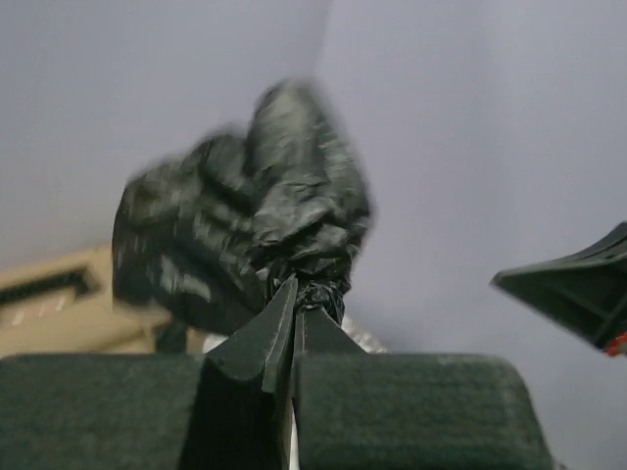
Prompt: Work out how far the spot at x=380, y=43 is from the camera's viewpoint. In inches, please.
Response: The camera is 29.1 in from the spot at x=380, y=43.

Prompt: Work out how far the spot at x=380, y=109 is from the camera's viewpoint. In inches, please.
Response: The camera is 30.9 in from the spot at x=380, y=109.

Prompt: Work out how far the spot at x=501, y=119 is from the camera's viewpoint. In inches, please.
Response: The camera is 25.1 in from the spot at x=501, y=119.

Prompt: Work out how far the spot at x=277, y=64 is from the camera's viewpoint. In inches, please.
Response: The camera is 30.4 in from the spot at x=277, y=64.

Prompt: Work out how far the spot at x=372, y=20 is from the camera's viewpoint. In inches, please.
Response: The camera is 29.0 in from the spot at x=372, y=20.

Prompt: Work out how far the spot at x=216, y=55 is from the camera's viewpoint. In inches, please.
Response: The camera is 26.1 in from the spot at x=216, y=55.

